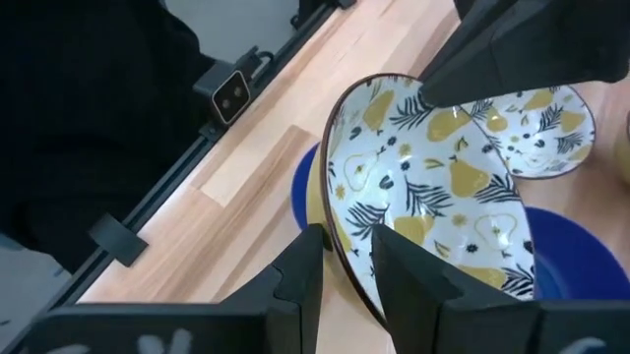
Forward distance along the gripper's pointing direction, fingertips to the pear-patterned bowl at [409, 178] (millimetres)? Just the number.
67
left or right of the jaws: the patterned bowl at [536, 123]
right
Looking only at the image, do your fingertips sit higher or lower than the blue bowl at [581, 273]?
higher
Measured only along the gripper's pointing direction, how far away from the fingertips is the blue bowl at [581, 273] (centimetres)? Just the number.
10.4
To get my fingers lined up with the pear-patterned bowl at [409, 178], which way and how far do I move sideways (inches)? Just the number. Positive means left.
-1.6
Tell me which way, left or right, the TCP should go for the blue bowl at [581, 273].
right
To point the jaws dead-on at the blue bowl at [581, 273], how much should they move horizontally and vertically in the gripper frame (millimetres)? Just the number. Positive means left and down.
(-190, 96)
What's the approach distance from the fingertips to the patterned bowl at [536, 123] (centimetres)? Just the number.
19.9
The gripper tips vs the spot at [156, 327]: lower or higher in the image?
higher
